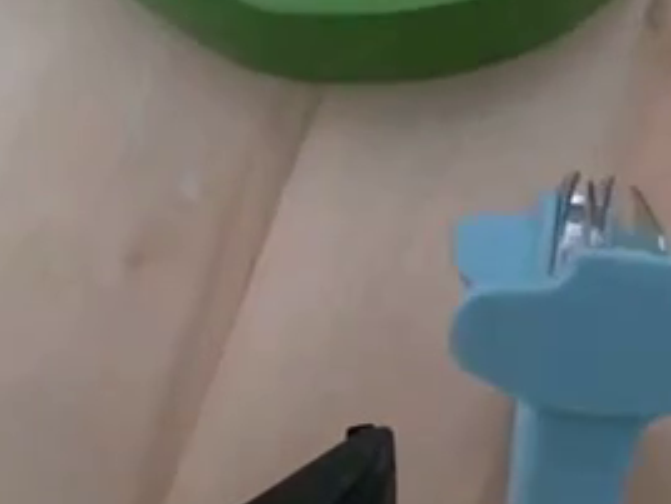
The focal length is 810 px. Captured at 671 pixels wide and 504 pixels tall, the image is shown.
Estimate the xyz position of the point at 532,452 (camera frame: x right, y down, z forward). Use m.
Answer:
(0.026, 0.026, 0.103)

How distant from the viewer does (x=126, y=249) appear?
145mm

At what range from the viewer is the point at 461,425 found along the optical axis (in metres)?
0.13

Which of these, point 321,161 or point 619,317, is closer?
point 619,317

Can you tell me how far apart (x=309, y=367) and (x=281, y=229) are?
0.077 feet

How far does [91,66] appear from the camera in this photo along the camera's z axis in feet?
0.49

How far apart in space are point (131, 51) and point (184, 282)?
0.131 feet

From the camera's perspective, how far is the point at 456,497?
13.2 centimetres

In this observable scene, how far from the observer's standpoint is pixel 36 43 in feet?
0.50

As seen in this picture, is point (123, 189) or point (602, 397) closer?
point (602, 397)

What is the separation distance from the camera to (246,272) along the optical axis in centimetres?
14.2

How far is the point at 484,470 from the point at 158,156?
0.07 metres

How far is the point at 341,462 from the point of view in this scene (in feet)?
0.31

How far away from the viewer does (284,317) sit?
0.14 m

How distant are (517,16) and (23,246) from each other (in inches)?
3.46

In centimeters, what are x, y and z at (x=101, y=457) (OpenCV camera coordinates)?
(-3.7, 3.3, 14.0)

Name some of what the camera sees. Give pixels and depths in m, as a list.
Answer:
- light blue staple remover [592,372]: 0.091 m
